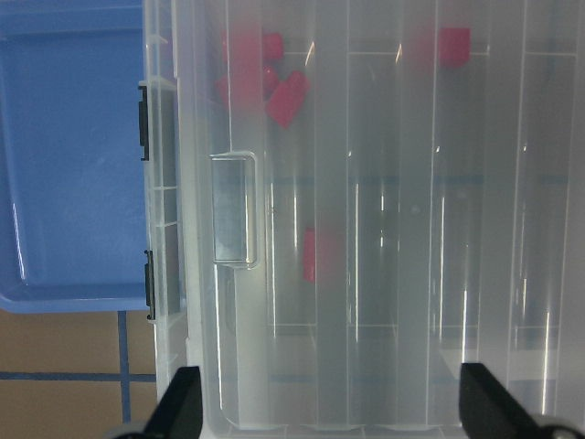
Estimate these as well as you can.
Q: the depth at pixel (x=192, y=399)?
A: Roughly 13.3 cm.
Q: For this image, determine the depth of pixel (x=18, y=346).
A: Roughly 50.2 cm.
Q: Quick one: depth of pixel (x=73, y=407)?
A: Roughly 51.1 cm.
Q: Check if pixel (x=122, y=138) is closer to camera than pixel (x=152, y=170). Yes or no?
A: No.
